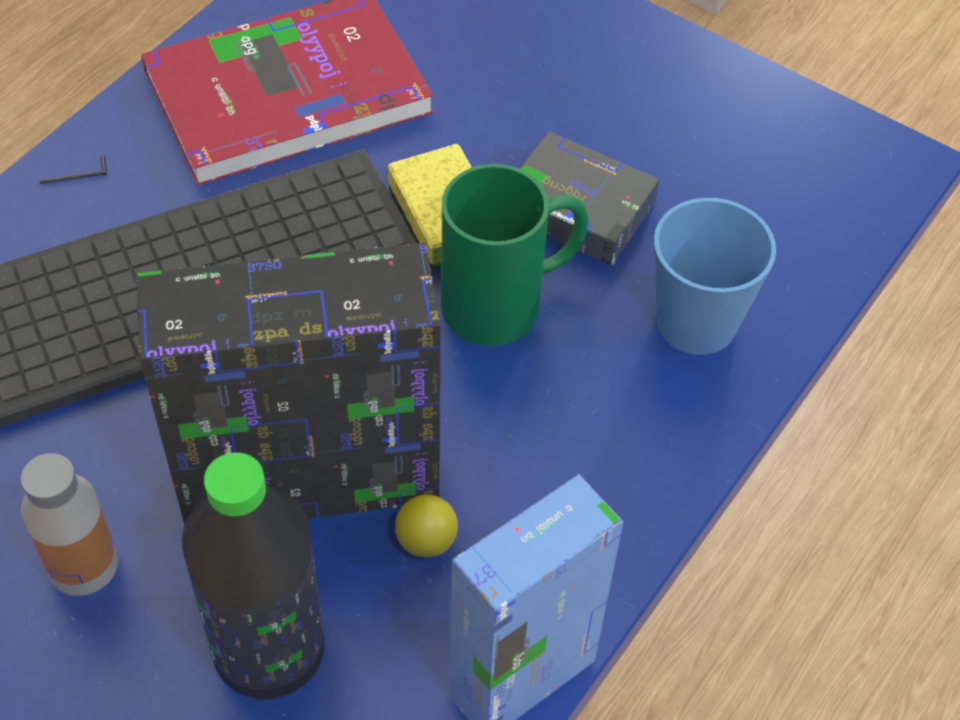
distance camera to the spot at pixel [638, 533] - 1.002 metres
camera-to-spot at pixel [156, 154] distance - 1.184 metres
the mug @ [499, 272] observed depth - 1.020 metres
